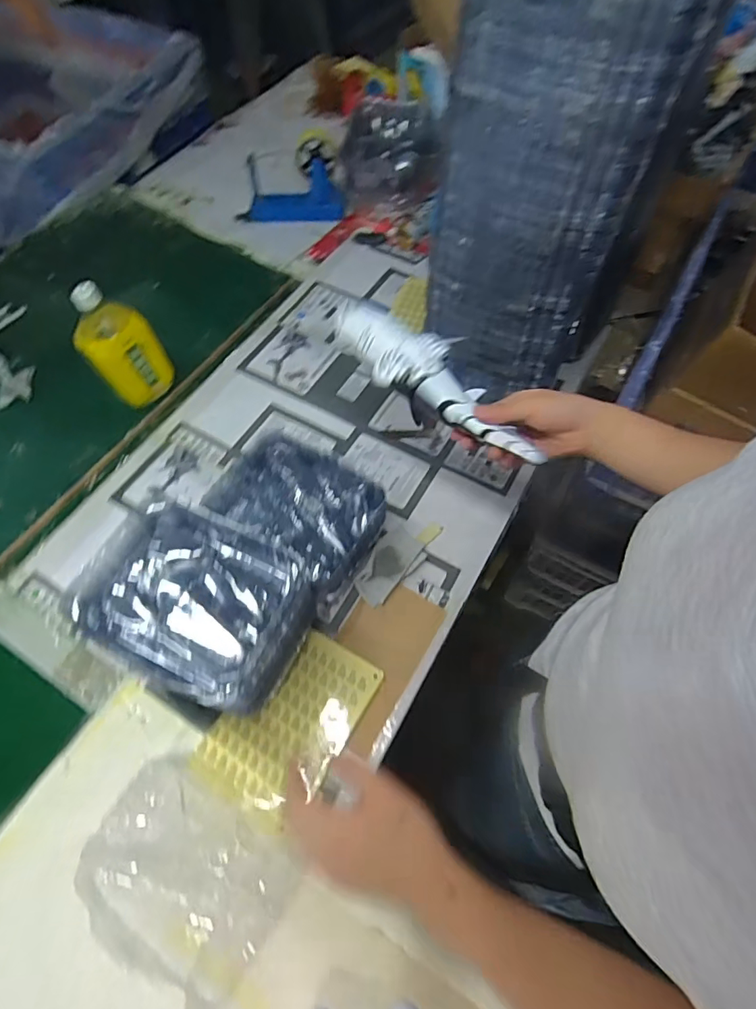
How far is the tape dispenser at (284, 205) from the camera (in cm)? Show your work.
Endpoints: (237, 216), (344, 216)
True span: about 22.7 cm
Apparent span = 344 - 237 = 107 px
Focal length: about 490 px
Depth = focal length * true span / apparent span = 490 * 22.7 / 107 = 104.0 cm
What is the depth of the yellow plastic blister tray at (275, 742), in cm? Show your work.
Endpoints: (345, 648), (228, 800)
True span: about 23.3 cm
Apparent span = sqrt((345 - 228)^2 + (800 - 648)^2) = 192 px
Depth = focal length * true span / apparent span = 490 * 23.3 / 192 = 59.5 cm
